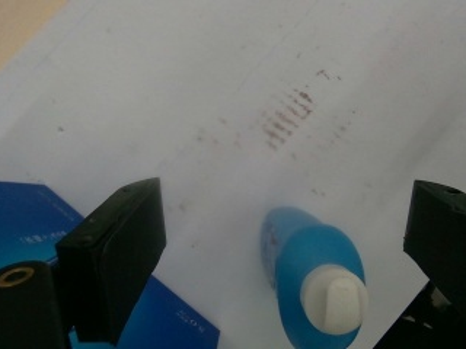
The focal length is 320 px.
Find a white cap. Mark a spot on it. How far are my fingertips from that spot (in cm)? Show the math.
Where the fingertips would meet: at (280, 195), depth ≈ 11.4 cm
White cap: at (334, 291), depth ≈ 14.7 cm
Ahead = object depth − fingertip depth = 14.7 − 11.4 = 3.3 cm
Right of the fingertips ≈ 2.8 cm
Down from the fingertips ≈ 4.7 cm
Straight-line distance = √(ahead² + right² + down²) = √(3.3² + 2.8² + 4.7²) = 6.4 cm
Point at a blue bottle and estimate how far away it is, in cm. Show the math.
Pixel: (312, 263)
Edges: (276, 289), (360, 262)
Span in the image = √((360 − 276)² + (289 − 262)²) = 88 px
Real span ≈ 5.1 cm
Distance = focal length × real span ÷ span in the image = 320 × 5.1 ÷ 88 = 18.5 cm
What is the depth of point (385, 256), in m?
0.346
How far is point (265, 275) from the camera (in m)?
0.340
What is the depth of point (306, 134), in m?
0.347
